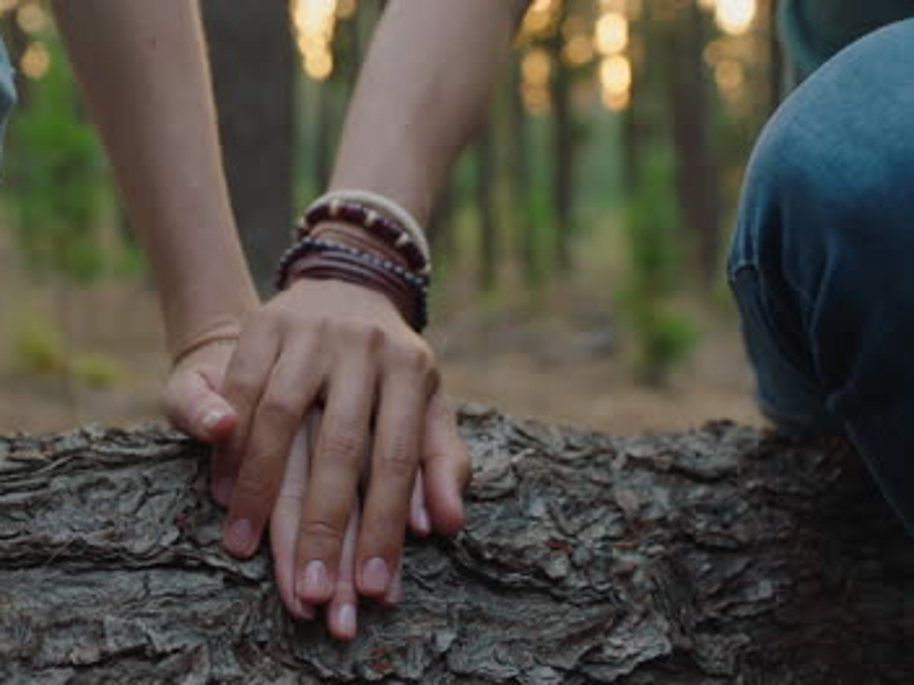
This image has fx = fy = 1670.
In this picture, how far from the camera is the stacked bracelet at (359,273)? about 73.1cm
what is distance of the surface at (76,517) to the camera about 71.7cm
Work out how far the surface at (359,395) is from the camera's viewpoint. about 69.1cm
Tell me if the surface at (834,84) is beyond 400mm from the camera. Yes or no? yes
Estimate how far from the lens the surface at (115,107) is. about 77.0cm
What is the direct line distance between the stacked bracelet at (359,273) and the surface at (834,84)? about 21.2cm
